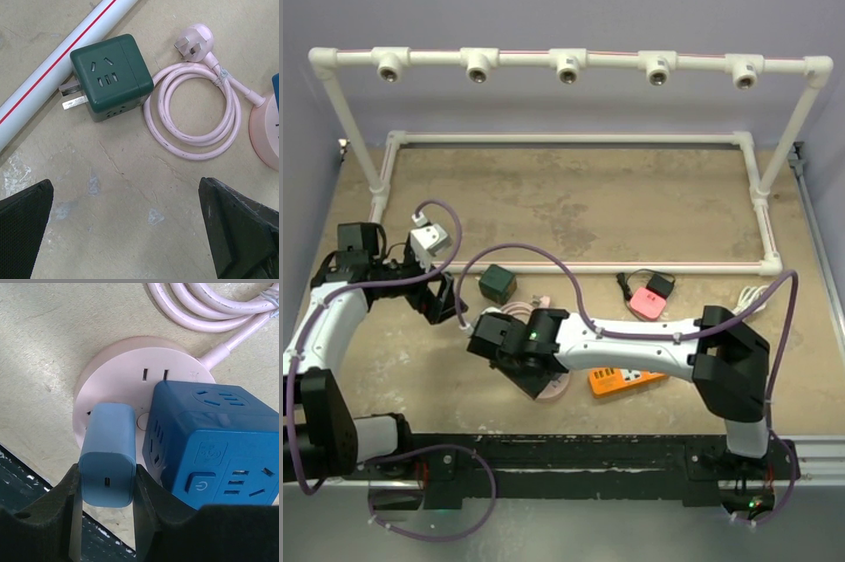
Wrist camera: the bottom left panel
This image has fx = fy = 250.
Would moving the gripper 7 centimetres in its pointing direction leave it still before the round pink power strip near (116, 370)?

no

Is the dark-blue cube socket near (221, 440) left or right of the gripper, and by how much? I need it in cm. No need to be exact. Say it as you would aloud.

right by five centimetres

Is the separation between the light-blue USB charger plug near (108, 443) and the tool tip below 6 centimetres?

yes

